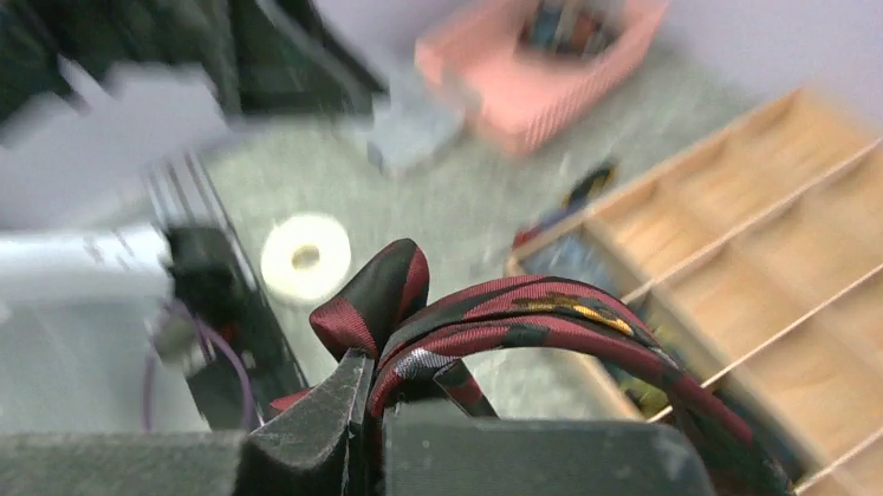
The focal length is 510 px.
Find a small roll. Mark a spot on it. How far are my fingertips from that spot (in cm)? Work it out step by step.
Where the fingertips would meet: at (388, 345), depth ≈ 14.9 cm
Small roll: at (306, 247), depth ≈ 65.0 cm
Ahead = object depth - fingertip depth = 65.0 - 14.9 = 50.1 cm
Right of the fingertips ≈ -12.4 cm
Down from the fingertips ≈ -6.1 cm
Total distance = √(ahead² + right² + down²) = √(50.1² + (-12.4)² + (-6.1)²) = 52.0 cm
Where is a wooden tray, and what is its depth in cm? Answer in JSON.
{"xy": [748, 235], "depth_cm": 55.5}
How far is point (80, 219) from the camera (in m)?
0.74
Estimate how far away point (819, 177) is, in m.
0.55
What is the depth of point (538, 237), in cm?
54.7
